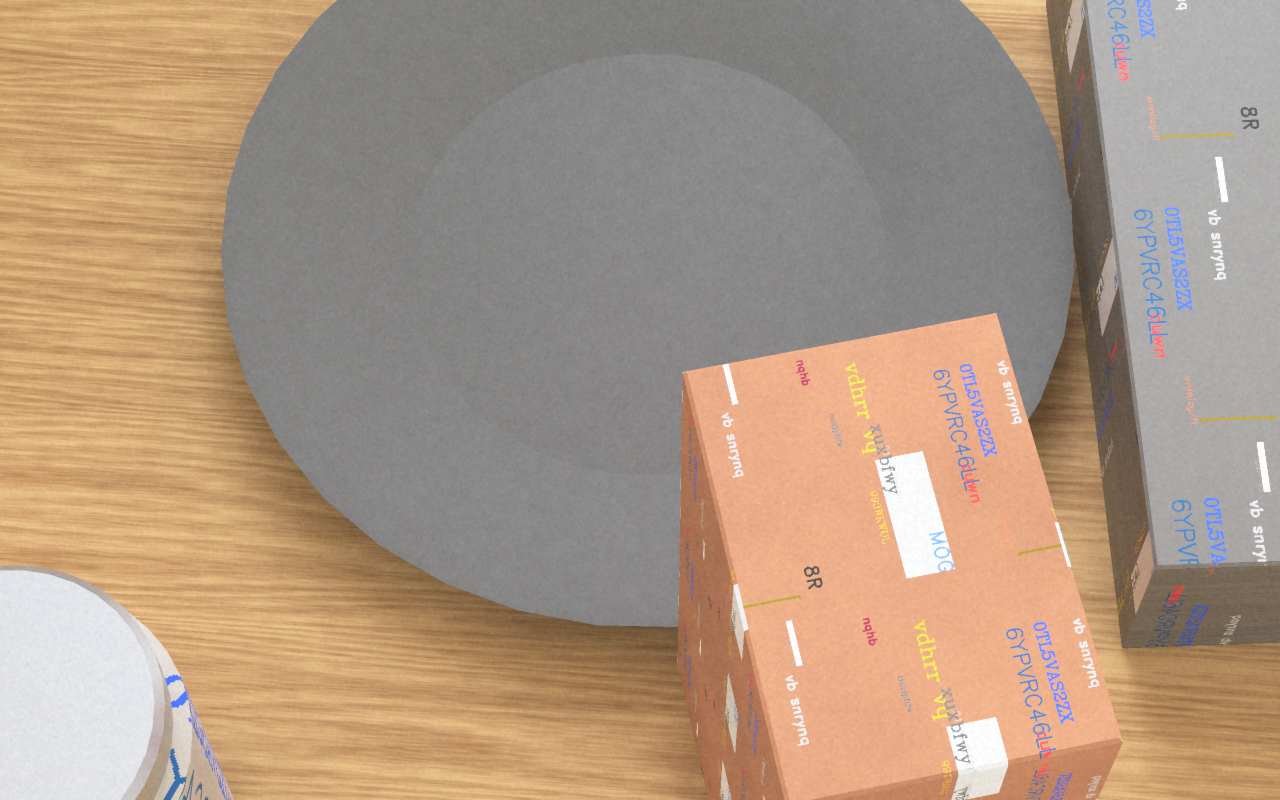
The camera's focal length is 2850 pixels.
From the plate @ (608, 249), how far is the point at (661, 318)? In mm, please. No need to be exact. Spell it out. twenty-five millimetres
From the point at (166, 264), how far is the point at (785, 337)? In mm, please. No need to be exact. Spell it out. one hundred sixty-nine millimetres
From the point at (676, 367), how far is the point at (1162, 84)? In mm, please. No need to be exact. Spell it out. one hundred forty-six millimetres
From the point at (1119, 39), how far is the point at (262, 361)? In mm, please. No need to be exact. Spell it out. two hundred thirty-eight millimetres
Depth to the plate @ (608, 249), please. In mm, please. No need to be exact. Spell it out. seven hundred seventy millimetres
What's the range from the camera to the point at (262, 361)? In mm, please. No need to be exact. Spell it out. seven hundred forty millimetres
